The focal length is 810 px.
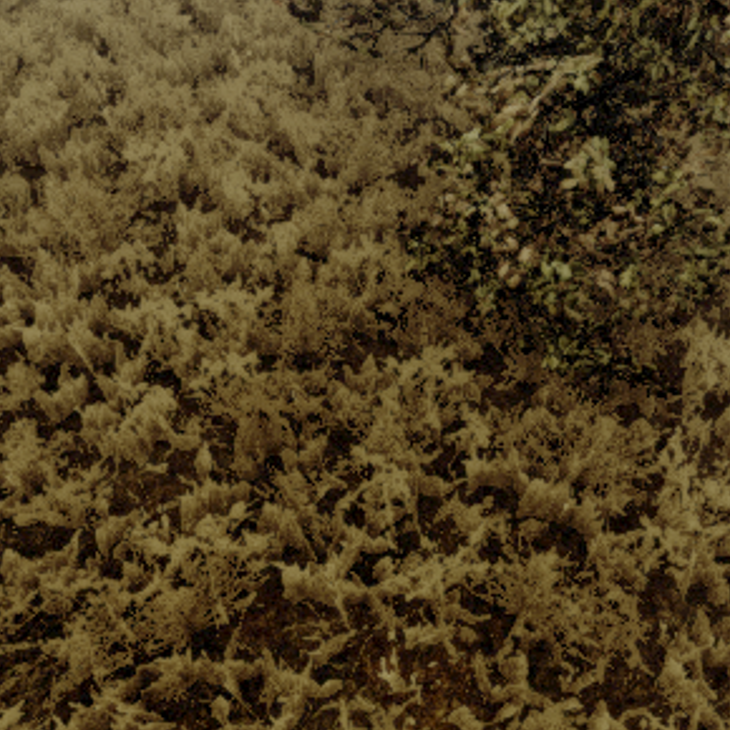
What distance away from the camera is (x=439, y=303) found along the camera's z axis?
18.6ft

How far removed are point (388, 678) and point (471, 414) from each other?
167 centimetres

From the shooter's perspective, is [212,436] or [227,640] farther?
[212,436]

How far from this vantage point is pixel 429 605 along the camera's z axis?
16.5 ft

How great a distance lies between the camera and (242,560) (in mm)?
4804

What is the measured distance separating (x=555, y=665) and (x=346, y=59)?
5.76 meters

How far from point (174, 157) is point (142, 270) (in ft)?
3.24

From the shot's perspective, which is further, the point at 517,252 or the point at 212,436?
the point at 212,436

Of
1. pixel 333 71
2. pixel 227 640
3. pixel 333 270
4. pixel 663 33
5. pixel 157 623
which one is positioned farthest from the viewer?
pixel 333 71

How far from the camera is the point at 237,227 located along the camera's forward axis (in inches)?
269

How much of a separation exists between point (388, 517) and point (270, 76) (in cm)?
460

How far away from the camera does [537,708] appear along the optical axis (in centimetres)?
468

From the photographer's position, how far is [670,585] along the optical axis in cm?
506

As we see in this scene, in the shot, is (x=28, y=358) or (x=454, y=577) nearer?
(x=454, y=577)

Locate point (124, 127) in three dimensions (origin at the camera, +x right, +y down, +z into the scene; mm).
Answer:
(-2072, -2130, 7289)

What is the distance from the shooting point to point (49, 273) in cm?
608

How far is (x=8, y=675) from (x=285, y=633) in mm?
1415

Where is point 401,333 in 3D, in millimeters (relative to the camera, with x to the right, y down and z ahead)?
(292, -250, 5901)

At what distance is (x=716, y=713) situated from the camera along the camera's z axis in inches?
173

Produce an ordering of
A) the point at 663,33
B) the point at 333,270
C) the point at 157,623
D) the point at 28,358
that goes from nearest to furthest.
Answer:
the point at 663,33 → the point at 157,623 → the point at 28,358 → the point at 333,270

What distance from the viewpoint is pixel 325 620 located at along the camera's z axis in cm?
498

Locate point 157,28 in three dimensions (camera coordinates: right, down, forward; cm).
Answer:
(-201, -334, 798)

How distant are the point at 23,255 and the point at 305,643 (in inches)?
136
